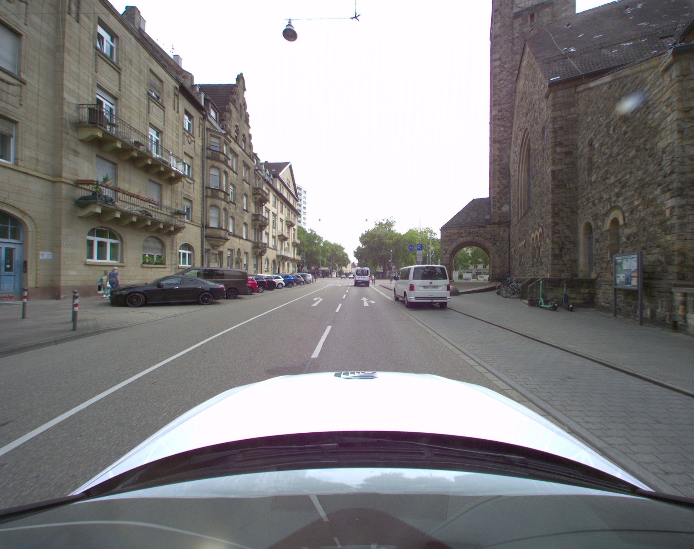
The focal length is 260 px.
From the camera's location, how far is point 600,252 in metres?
10.2

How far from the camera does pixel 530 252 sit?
17.8 meters

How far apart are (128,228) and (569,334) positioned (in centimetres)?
2085

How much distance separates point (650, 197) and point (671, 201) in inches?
37.3

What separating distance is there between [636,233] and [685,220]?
166cm

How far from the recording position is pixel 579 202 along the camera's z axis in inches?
488

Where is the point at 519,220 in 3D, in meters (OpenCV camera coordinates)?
(15.13, -4.70, 23.51)

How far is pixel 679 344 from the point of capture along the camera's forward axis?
5081 millimetres

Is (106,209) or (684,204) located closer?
(684,204)

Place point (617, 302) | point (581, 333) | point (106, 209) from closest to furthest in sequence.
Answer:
point (581, 333), point (617, 302), point (106, 209)

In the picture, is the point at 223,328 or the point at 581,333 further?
the point at 223,328

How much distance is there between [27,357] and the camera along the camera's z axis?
16.7ft

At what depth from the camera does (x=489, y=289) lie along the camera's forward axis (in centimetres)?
2140

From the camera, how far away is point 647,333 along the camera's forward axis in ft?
20.0

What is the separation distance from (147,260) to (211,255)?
8.10m

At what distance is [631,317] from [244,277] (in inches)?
692

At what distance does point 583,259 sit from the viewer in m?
12.1

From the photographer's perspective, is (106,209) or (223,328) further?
(106,209)

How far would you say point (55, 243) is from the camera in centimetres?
1188

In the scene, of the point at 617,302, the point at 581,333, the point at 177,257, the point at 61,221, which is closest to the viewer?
the point at 581,333

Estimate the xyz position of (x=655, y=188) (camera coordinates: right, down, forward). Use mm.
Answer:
(8269, -2266, 7083)

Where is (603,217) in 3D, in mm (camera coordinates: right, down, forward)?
(9592, -2073, 9880)

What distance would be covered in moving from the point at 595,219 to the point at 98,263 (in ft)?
76.7
